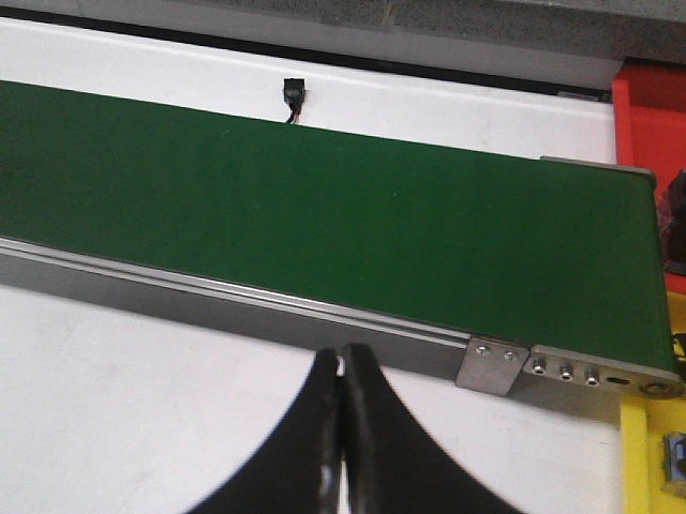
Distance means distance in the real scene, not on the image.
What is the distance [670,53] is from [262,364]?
1.397 feet

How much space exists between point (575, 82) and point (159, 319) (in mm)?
439

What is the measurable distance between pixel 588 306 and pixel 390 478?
10.89 inches

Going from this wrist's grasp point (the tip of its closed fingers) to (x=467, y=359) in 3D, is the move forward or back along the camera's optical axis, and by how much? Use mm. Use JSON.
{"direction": "forward", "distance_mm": 200}

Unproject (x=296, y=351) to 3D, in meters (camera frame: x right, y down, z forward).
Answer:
(-0.031, 0.075, 0.371)

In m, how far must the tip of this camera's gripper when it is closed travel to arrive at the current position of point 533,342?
0.207

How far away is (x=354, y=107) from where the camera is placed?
522 mm

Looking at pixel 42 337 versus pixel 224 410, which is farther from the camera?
pixel 42 337

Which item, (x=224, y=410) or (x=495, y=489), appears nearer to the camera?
(x=495, y=489)

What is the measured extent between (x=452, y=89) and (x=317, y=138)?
0.673 ft

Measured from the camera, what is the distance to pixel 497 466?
1.055 ft

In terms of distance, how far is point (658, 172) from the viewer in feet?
1.498

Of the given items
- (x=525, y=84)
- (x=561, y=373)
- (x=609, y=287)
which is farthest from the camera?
(x=525, y=84)

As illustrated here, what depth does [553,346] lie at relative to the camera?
292mm

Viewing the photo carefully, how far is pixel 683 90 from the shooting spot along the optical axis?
48.3cm

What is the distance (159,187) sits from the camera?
14.61 inches

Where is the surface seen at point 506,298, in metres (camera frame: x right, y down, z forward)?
(0.098, 0.032, 0.312)

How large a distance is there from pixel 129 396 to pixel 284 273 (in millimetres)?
139

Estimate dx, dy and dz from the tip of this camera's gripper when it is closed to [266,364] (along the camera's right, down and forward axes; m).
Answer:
(-0.054, 0.051, 0.249)

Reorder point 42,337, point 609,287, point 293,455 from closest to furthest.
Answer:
point 293,455
point 609,287
point 42,337

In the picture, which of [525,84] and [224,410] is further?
[525,84]

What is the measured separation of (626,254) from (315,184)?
8.02 inches

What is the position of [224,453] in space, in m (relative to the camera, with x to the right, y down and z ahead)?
(-0.072, 0.131, 0.332)

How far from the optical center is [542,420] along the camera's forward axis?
0.337 meters

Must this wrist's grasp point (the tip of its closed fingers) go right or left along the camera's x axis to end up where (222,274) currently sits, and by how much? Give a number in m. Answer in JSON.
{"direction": "left", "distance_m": 0.076}

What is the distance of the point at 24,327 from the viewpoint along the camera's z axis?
0.389 meters

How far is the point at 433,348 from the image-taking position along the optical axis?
0.319 metres
